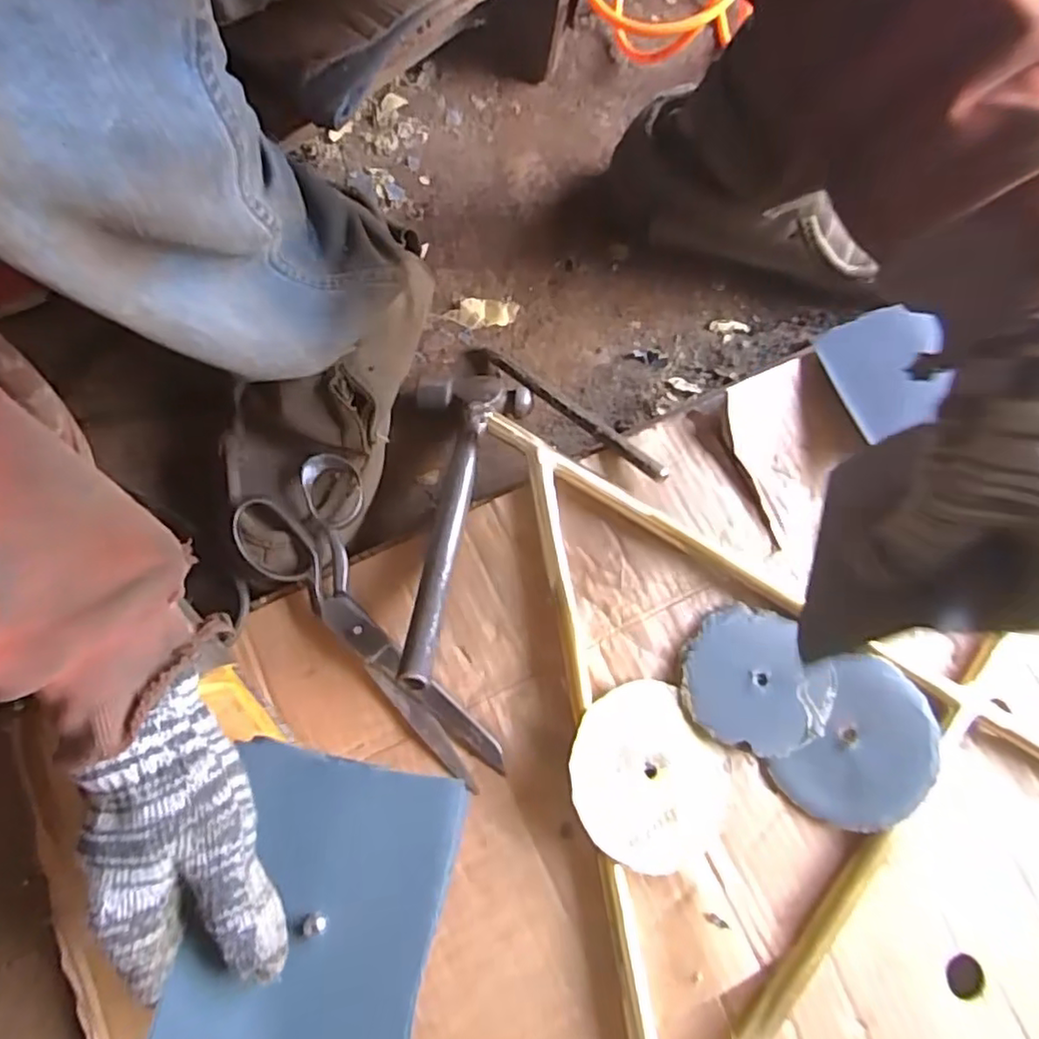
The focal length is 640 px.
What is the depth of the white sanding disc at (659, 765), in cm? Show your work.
Edges: (650, 678), (650, 876)
Real size: about 12.5 cm
Size in pixels = 876 - 678 = 198 px
Depth = focal length * real size / size in pixels = 640 * 12.5 / 198 = 40.4 cm
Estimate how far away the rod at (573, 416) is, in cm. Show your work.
Edges: (479, 348), (667, 477)
Real size: about 17.3 cm
Size in pixels = sqrt((667 - 479)^2 + (477 - 348)^2) = 228 px
Depth = focal length * real size / size in pixels = 640 * 17.3 / 228 = 48.6 cm
